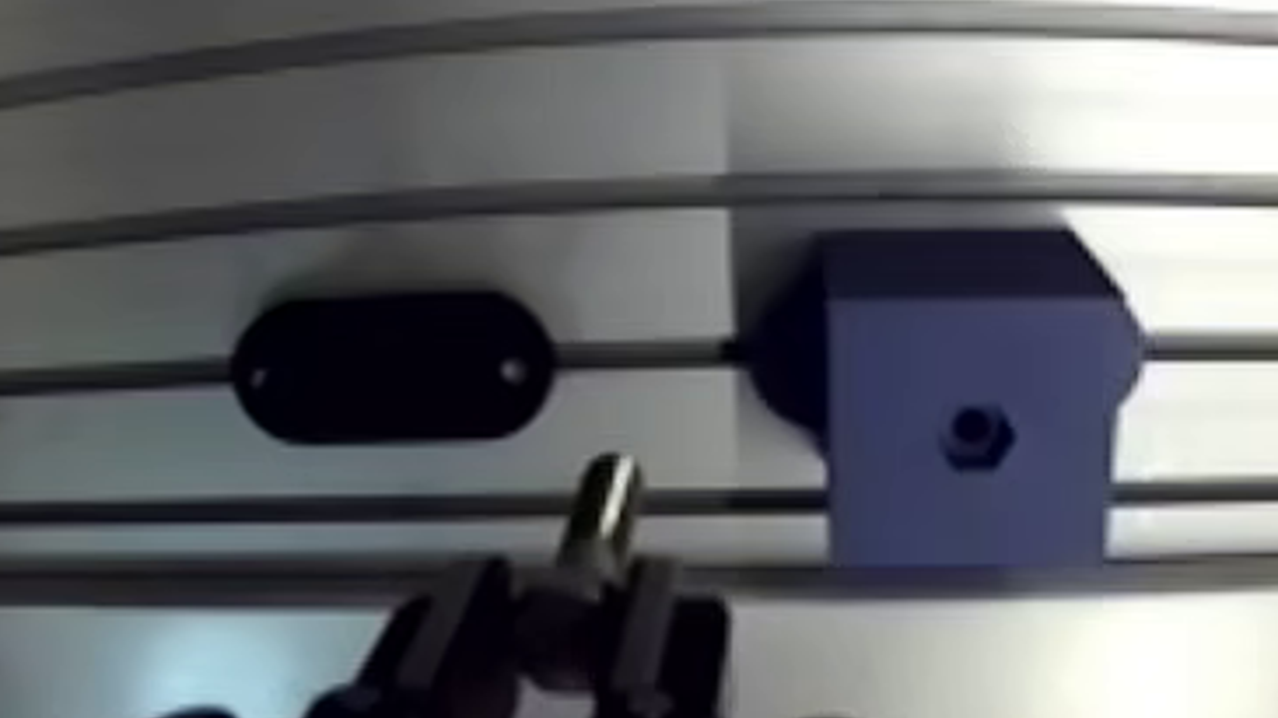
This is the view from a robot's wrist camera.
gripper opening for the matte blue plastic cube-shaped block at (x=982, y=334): 7.4cm
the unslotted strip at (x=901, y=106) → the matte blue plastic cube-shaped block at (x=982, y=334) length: 8.5cm
